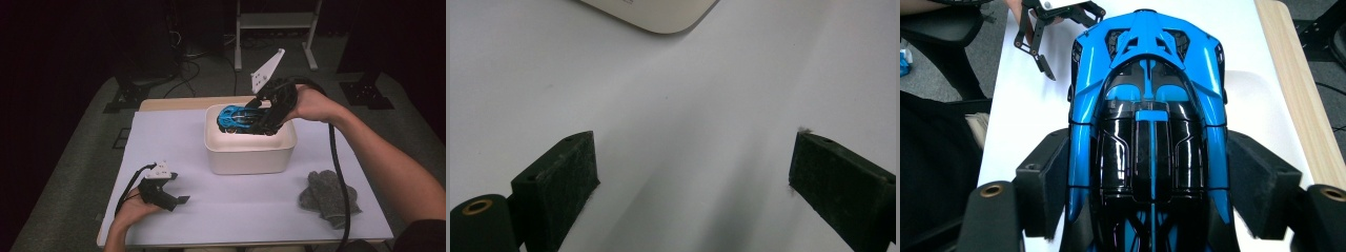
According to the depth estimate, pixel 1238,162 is 8.0 cm from the camera.
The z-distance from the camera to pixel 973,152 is 43.0 cm.
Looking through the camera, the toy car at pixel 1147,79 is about 8.7 cm away.
